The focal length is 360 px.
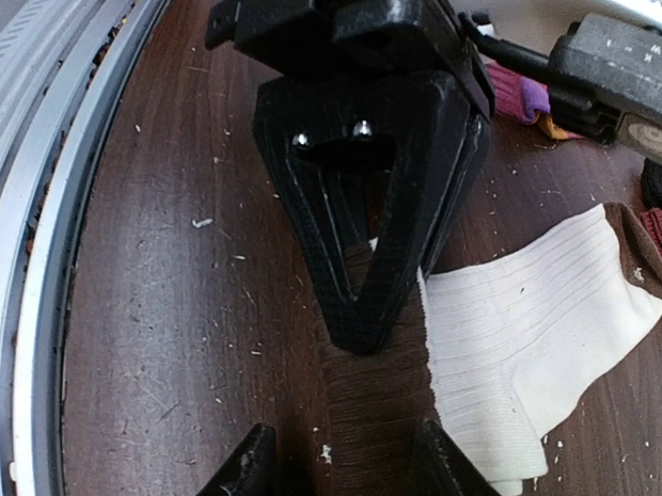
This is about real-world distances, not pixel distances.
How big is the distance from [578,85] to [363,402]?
10.8cm

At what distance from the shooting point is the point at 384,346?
108 mm

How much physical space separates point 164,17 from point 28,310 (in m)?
0.201

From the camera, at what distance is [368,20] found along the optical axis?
0.066m

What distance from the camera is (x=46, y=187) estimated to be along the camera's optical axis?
0.131 m

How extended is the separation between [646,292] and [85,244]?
0.948 ft

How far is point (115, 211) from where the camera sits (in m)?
0.132

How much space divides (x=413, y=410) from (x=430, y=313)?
0.047 metres

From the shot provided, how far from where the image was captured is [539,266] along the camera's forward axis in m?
0.158

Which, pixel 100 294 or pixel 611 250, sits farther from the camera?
pixel 611 250

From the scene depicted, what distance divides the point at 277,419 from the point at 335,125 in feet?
0.312

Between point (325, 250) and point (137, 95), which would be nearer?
point (325, 250)

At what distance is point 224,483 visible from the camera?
2.48 inches

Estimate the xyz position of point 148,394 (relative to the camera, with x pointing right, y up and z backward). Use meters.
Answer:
(-0.062, -0.050, -0.107)

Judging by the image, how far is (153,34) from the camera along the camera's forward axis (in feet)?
0.605

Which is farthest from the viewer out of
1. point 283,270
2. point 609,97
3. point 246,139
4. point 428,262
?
point 246,139

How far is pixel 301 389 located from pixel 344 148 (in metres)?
0.080

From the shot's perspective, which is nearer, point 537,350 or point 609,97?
point 609,97

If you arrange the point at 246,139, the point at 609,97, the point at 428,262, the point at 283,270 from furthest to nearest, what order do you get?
the point at 246,139 > the point at 283,270 > the point at 428,262 > the point at 609,97

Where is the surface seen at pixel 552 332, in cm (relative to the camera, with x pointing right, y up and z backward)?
(10.2, -3.9, -14.3)

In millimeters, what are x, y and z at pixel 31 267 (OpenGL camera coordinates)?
(-123, -8, -114)

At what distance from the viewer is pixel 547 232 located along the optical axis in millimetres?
173

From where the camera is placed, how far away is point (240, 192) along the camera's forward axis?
5.78 inches
